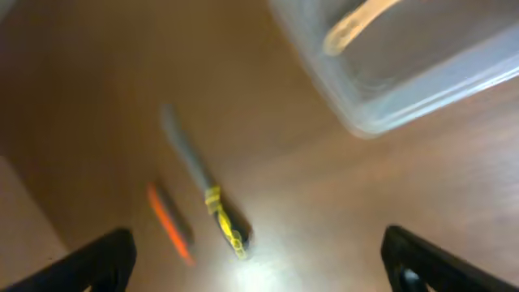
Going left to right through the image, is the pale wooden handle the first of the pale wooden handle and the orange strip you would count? no
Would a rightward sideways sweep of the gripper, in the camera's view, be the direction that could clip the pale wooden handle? yes
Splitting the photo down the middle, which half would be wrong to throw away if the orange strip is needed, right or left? left
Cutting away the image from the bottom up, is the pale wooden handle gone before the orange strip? no
